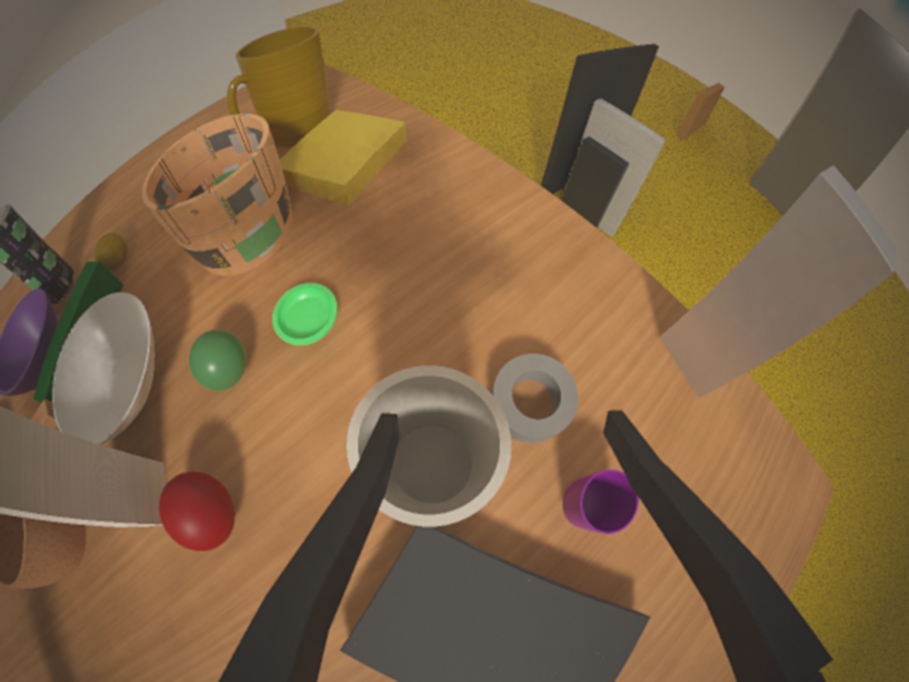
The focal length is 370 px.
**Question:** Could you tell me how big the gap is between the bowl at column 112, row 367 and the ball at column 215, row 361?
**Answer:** 3.0 cm

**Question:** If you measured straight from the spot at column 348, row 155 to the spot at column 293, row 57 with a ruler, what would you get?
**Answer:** 11.9 cm

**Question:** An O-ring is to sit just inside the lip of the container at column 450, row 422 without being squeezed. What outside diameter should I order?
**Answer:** 5.6 cm

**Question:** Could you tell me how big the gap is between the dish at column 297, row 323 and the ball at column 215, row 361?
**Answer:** 2.6 cm

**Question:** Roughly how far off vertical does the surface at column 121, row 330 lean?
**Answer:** 42 degrees

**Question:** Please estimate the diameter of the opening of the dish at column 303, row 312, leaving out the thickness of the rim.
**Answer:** 4.2 cm

